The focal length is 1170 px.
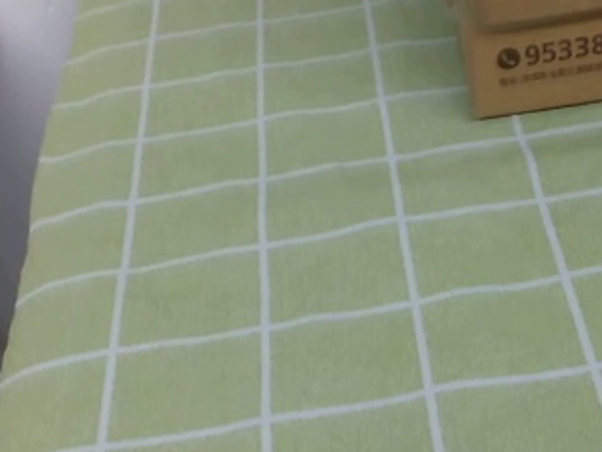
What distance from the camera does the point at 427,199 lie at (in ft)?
1.367

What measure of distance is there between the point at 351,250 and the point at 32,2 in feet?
1.059

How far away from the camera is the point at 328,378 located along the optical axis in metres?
0.355

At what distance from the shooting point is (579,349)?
0.345 meters

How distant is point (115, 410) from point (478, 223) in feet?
0.445

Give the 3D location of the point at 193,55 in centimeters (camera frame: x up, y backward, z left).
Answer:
(7.5, -52.8, 4.6)

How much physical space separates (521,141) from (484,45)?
0.038m

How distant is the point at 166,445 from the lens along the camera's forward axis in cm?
34.6

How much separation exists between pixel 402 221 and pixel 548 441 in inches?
4.48

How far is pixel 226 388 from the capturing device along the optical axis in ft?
1.182

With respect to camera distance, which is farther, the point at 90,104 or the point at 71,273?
the point at 90,104

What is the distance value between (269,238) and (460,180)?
7.2 cm

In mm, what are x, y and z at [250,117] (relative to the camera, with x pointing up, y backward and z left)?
(44, -481, 20)

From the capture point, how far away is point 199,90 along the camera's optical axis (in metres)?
0.504

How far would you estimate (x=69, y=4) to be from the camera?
2.143 feet

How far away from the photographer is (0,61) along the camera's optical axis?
26.52 inches

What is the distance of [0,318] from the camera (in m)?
0.763

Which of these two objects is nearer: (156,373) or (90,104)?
(156,373)

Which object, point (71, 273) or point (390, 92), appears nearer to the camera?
point (71, 273)

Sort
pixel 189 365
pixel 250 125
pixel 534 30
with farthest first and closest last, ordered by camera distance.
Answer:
1. pixel 250 125
2. pixel 534 30
3. pixel 189 365

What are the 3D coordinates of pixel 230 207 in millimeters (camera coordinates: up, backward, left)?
(7, -434, 25)

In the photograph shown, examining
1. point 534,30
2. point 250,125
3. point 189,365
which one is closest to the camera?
point 189,365
